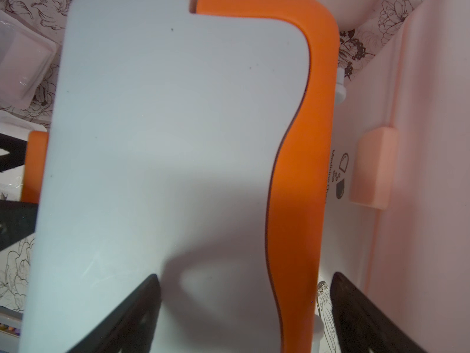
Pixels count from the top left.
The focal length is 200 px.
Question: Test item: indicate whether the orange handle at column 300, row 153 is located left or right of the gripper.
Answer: Right.

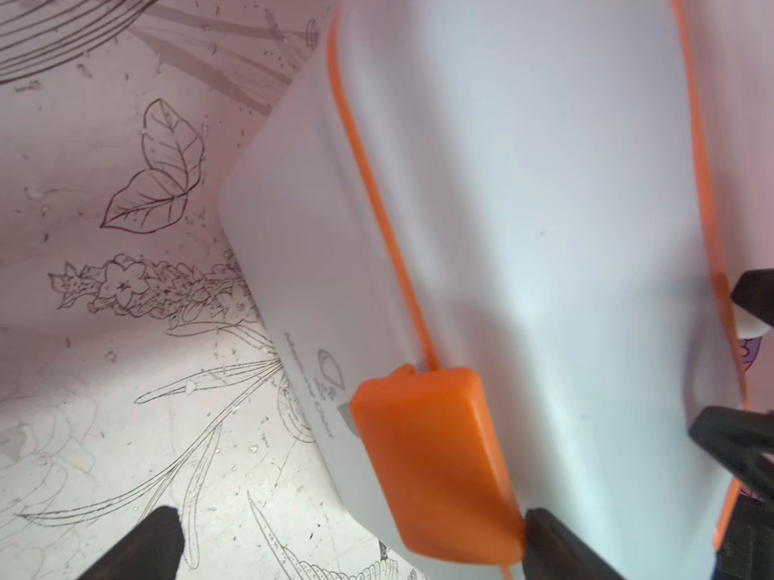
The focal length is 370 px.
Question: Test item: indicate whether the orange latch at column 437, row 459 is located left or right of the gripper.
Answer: Right.

